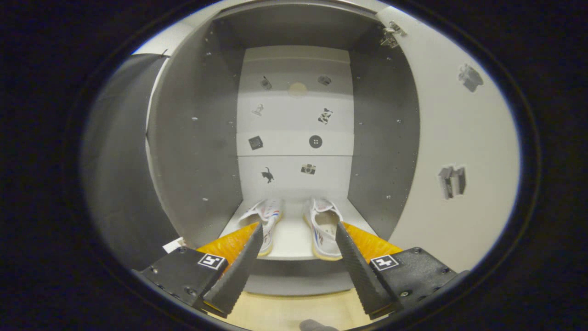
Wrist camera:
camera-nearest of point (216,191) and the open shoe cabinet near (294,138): Point (216,191)
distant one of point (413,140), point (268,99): Point (268,99)
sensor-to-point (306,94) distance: 38 cm
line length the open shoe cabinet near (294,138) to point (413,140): 30 cm
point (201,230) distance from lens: 20 cm
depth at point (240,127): 39 cm
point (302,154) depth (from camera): 41 cm
